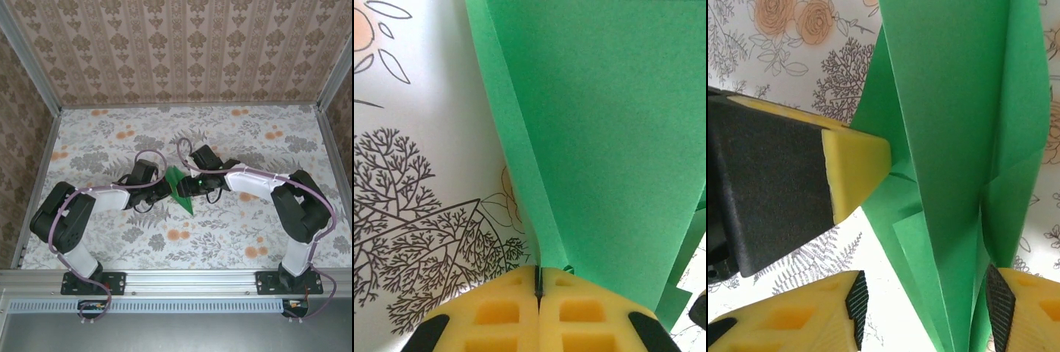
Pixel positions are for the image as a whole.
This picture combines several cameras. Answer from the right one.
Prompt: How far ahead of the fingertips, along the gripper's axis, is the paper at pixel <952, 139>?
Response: 2.9 centimetres.

